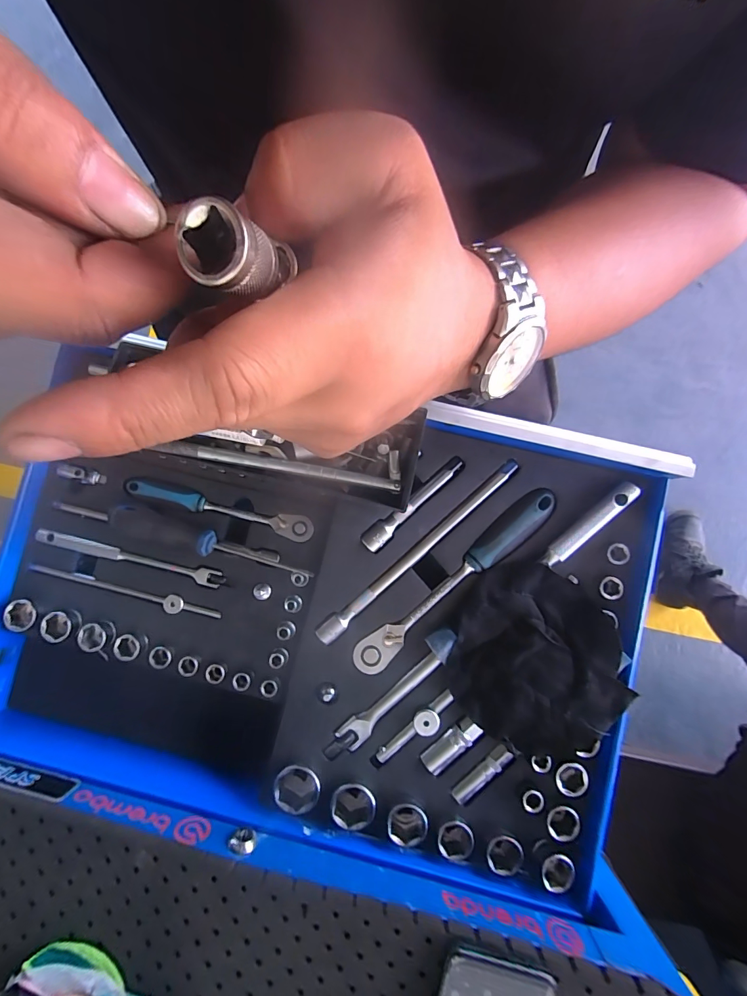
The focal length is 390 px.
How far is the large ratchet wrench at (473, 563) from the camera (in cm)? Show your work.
Edges: (358, 669), (552, 492)
Real span across the view ~ 24.7 cm
Apparent span = sqrt((552 - 358)**2 + (669 - 492)**2) = 263 px
Distance = focal length * real span / apparent span = 390 * 24.7 / 263 = 36.6 cm
